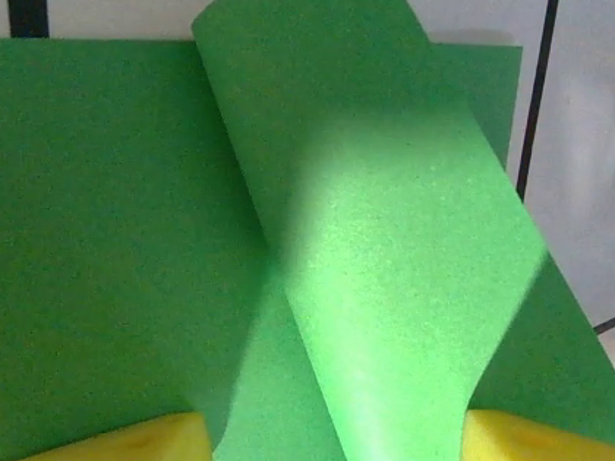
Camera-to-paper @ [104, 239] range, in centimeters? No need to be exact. around 8 centimetres
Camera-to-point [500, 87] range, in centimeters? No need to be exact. around 11 centimetres
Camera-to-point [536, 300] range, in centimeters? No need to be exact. around 8 centimetres
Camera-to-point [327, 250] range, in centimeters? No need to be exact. around 8 centimetres
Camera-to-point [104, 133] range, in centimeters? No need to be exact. around 7 centimetres
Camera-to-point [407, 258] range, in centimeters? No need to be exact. around 8 centimetres
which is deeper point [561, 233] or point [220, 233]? point [561, 233]
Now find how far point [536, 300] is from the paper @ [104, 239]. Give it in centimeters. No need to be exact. around 6 centimetres
